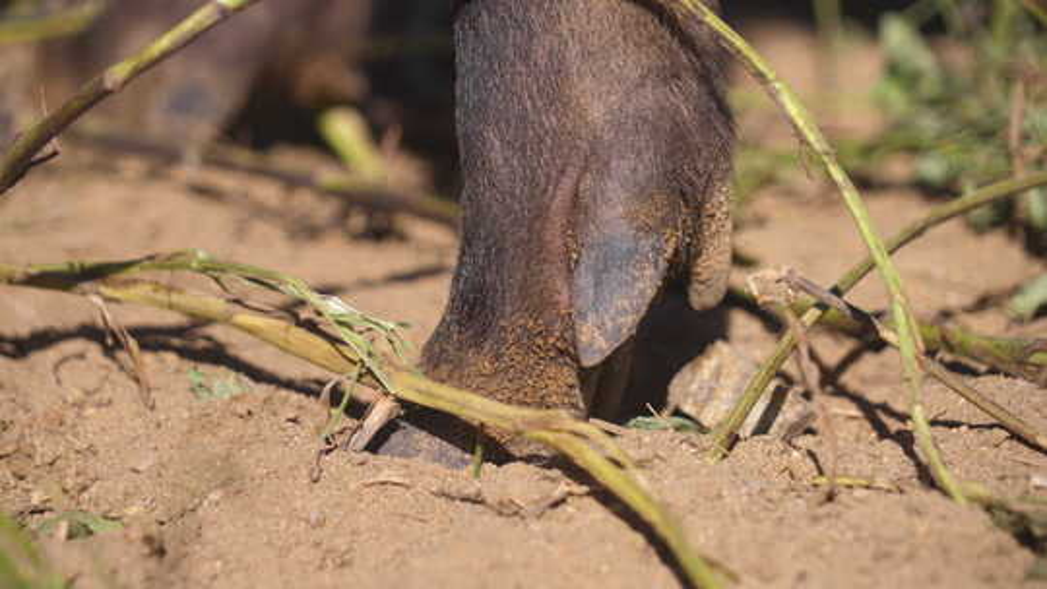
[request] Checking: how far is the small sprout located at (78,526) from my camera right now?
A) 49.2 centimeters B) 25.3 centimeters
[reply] A
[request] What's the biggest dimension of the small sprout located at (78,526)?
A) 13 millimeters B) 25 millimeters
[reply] B
